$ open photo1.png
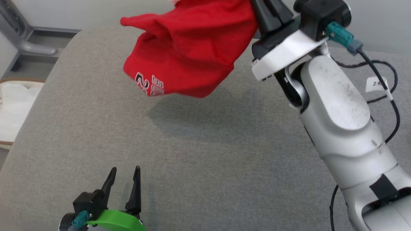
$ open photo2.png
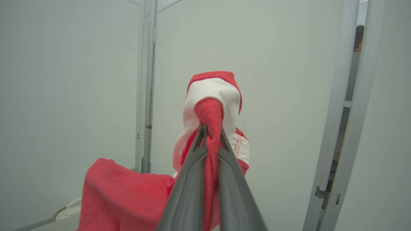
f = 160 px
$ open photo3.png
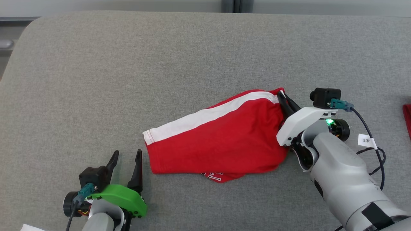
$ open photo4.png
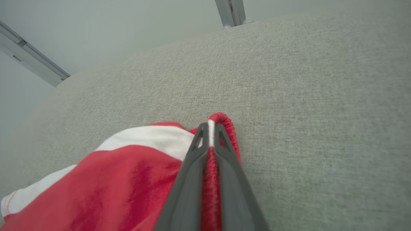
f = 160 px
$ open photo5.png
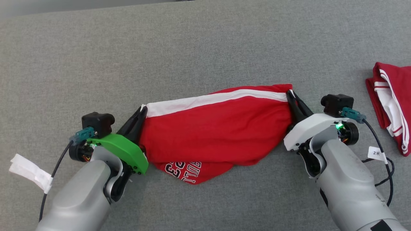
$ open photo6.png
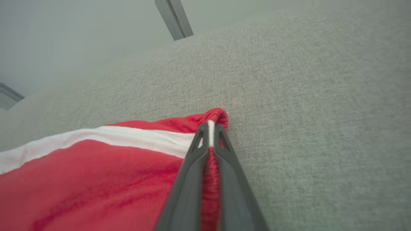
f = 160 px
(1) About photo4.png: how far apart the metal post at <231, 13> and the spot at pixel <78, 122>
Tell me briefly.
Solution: 495 mm
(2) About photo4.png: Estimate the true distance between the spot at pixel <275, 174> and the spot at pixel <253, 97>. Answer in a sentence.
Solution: That's roughly 64 mm.
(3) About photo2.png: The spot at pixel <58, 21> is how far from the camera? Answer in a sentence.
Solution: It's roughly 651 mm from the lens.
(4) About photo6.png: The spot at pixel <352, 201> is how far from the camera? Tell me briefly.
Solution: Approximately 73 mm.
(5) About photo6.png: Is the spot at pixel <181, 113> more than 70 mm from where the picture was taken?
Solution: yes
